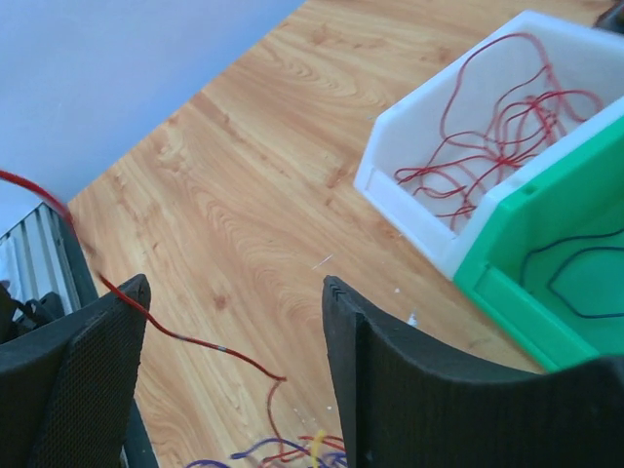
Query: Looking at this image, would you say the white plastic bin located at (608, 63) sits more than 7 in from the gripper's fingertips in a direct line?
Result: yes
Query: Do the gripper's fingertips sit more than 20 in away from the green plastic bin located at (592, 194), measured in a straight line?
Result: no
